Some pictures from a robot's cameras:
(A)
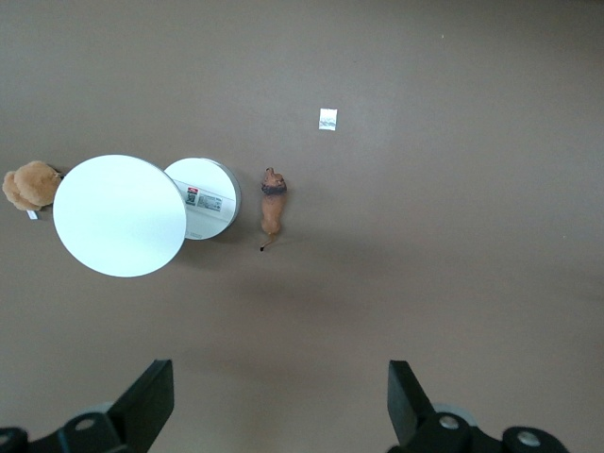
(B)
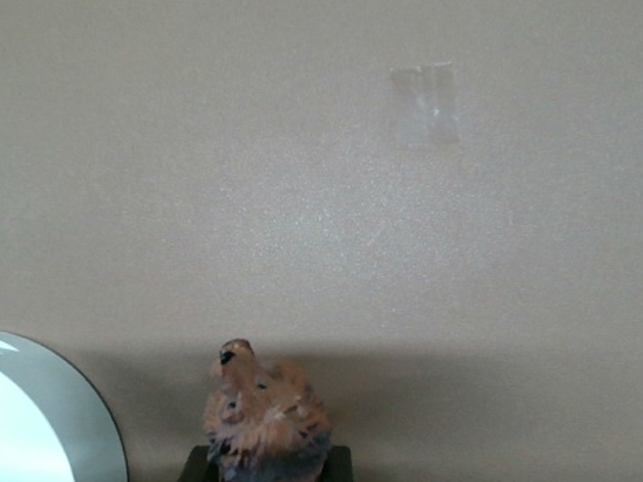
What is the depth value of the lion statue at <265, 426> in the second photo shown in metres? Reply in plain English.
Approximately 0.13 metres.
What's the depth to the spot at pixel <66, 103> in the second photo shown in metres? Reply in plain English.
Looks like 0.20 metres.
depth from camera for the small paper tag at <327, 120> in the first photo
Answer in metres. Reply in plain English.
It's roughly 0.53 metres from the lens.
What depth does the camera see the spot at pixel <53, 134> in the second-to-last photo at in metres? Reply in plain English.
Approximately 0.54 metres.
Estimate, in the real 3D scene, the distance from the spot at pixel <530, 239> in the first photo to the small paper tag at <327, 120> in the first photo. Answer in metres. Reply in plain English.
roughly 0.36 metres
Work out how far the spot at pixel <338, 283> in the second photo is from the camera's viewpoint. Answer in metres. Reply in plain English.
Maybe 0.19 metres.
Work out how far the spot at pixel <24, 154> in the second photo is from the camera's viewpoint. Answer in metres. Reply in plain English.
Close to 0.20 metres.
